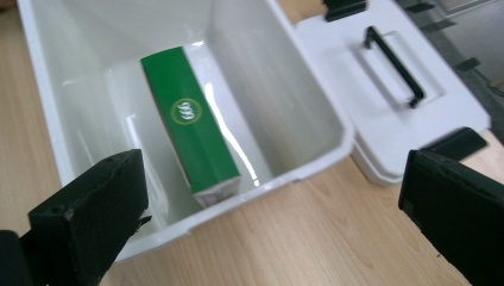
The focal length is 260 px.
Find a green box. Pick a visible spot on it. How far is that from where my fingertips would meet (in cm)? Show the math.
Where the fingertips would meet: pixel (272, 157), depth: about 11.2 cm
Green box: pixel (205, 159), depth: about 13.8 cm
Forward = object depth - fingertip depth = 13.8 - 11.2 = 2.6 cm
Right of the fingertips: about -3.4 cm
Down from the fingertips: about 0.2 cm
Distance = sqrt(forward^2 + right^2 + down^2) = sqrt(2.6^2 + (-3.4)^2 + 0.2^2) = 4.3 cm
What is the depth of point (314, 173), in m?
0.161
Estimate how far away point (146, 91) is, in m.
0.306
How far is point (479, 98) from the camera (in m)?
1.148
